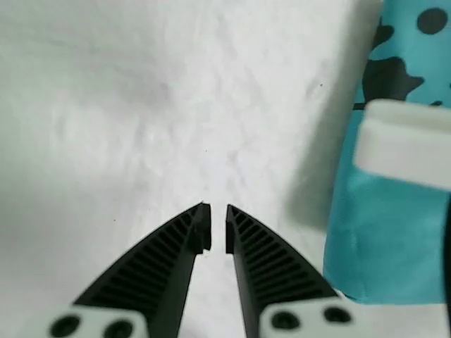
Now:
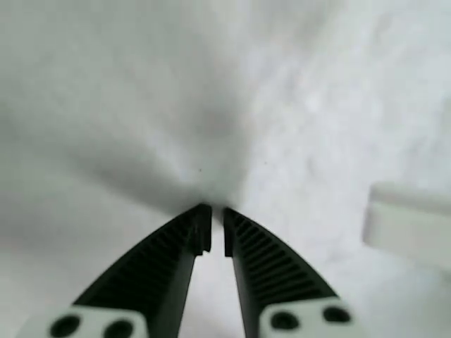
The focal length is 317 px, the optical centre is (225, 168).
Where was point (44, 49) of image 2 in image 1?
[21, 175]
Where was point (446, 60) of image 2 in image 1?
[218, 136]
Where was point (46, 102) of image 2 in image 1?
[27, 199]
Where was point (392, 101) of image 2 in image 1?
[202, 162]
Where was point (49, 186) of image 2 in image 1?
[38, 244]
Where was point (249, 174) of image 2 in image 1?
[145, 217]
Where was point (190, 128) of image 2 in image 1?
[102, 198]
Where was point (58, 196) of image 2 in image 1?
[45, 250]
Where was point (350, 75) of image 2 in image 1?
[172, 154]
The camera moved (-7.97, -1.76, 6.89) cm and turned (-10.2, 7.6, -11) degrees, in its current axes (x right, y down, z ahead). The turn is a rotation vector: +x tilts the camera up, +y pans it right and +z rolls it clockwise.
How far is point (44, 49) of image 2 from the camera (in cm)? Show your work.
In image 1: (21, 175)
Lens distortion: small
Without the rotation = (21, 175) rotated by (10.2, -7.6, 11) degrees = (-42, 67)
Parallax in x = -42 - 44 = -86 px
Pixels from centre = -42 - 225 = -267 px
Depth = (focal length * move right - pixels from centre * move ahead) / parallax = (317 * (-7.97) - (-267) * 6.89) / (-86) = (-2526.49 - (-1839.63)) / (-86) = -686.86 / (-86) = 8.0 cm
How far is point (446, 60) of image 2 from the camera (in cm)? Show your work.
In image 1: (218, 136)
Lens distortion: small
Without the rotation = (218, 136) rotated by (10.2, -7.6, 11) degrees = (187, 72)
Parallax in x = 187 - 446 = -259 px
Pixels from centre = 187 - 225 = -38 px
Depth = (focal length * move right - pixels from centre * move ahead) / parallax = (317 * (-7.97) - (-38) * 6.89) / (-259) = (-2526.49 - (-261.82)) / (-259) = -2264.67 / (-259) = 8.7 cm
